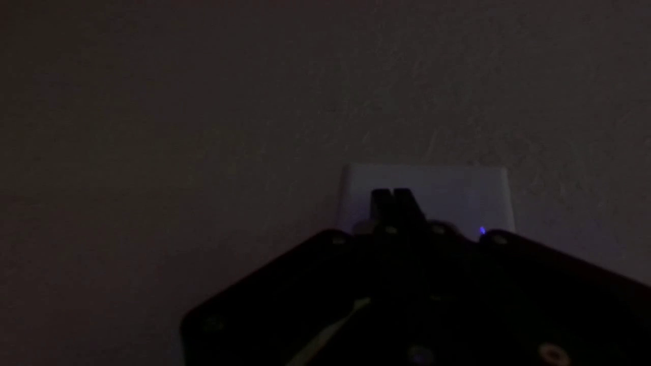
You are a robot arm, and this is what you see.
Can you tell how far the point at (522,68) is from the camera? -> ~21.7 centimetres.
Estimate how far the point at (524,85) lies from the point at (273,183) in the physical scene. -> ~15.2 centimetres.
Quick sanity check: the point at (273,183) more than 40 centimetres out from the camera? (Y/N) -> N.
